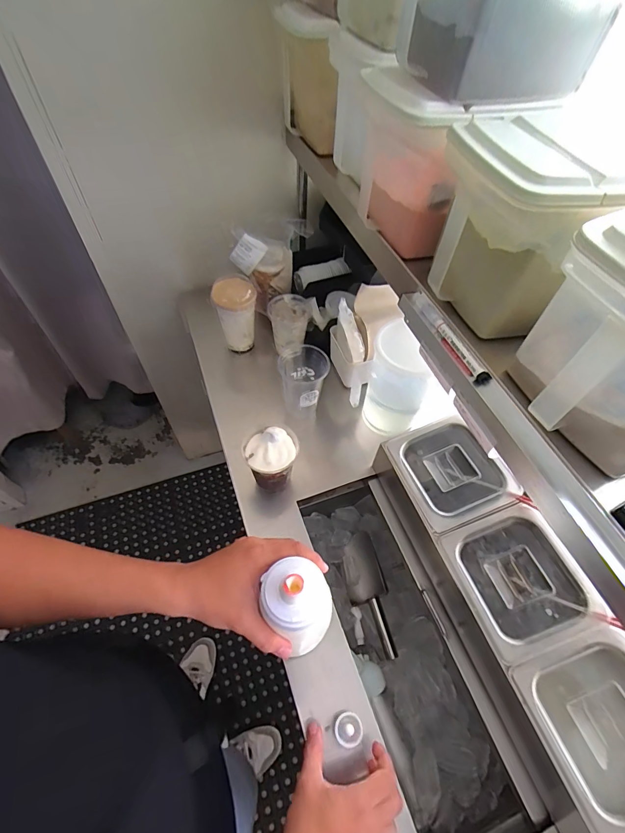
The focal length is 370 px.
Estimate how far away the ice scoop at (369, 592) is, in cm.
79.4
